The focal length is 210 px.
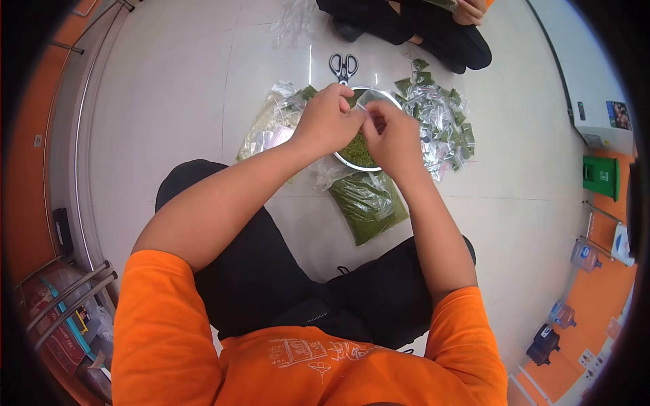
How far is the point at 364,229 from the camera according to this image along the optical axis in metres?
0.597

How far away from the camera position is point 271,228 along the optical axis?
36.3 cm

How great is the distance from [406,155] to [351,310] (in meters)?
0.307

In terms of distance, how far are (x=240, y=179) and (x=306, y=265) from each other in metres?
0.473

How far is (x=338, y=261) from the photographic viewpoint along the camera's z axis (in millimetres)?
662

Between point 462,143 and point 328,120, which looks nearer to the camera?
point 328,120

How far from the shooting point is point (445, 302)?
10.90 inches

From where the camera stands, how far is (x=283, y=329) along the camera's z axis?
32.2 cm

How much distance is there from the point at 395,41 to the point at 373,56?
0.107 metres

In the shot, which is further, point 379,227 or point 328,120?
point 379,227

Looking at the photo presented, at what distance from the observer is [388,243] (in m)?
0.665

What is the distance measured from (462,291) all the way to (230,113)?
707 mm

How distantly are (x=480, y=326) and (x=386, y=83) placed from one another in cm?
66.4

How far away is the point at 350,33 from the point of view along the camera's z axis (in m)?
0.455

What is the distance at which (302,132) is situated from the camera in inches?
10.22

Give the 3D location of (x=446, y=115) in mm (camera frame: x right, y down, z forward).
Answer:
(390, -304, 540)

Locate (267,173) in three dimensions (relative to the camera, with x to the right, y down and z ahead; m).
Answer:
(-0.066, -0.043, 0.233)

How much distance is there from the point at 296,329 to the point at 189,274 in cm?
21.4

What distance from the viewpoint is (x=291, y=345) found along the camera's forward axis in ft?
0.757

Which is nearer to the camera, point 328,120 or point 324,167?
point 328,120

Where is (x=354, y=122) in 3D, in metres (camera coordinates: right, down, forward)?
(0.040, -0.119, 0.265)
